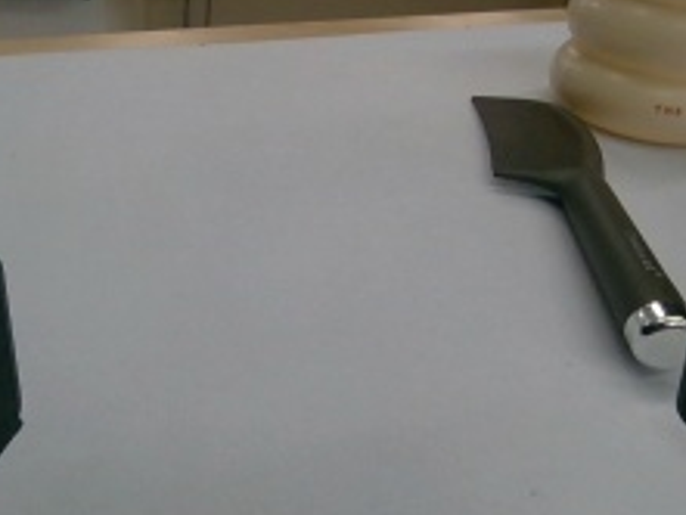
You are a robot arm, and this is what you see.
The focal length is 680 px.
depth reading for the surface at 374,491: 17 cm.
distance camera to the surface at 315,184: 29 cm.
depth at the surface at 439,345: 21 cm.
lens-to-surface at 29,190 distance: 26 cm.
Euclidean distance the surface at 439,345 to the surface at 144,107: 21 cm.
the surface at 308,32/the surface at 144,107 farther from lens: The surface at 308,32.
